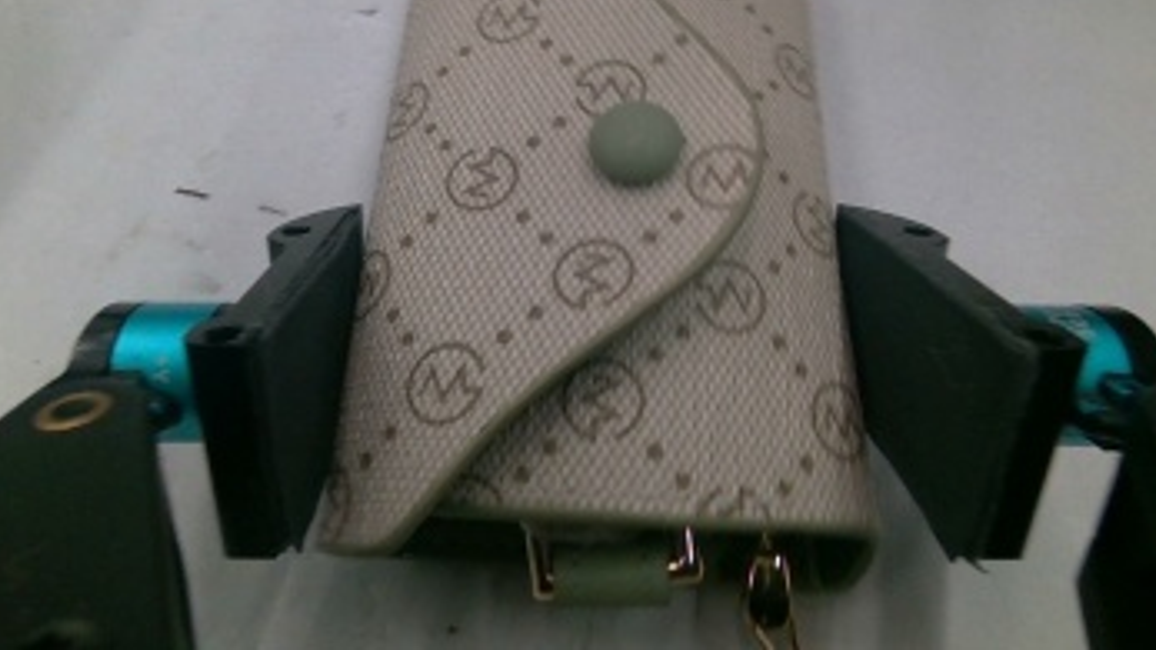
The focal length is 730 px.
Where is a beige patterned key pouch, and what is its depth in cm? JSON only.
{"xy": [597, 378], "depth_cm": 7.6}
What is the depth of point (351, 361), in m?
0.076
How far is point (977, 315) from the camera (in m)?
0.066
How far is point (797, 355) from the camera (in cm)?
8.1
